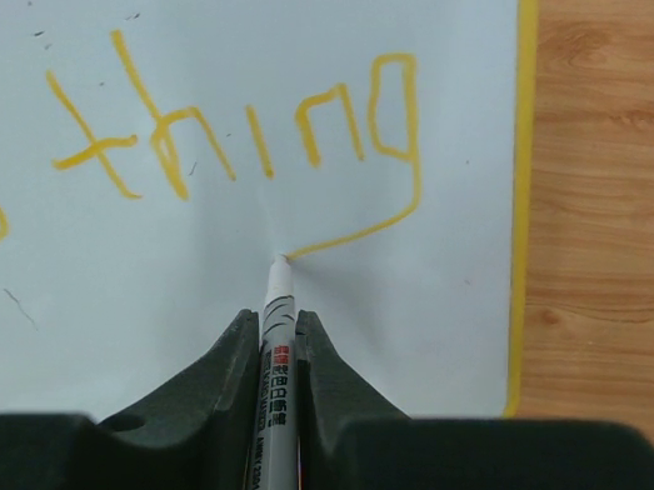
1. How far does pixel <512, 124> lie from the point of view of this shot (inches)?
About 6.9 in.
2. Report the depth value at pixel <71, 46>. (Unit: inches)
About 5.8 in.
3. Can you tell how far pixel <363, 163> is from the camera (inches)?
About 6.9 in.
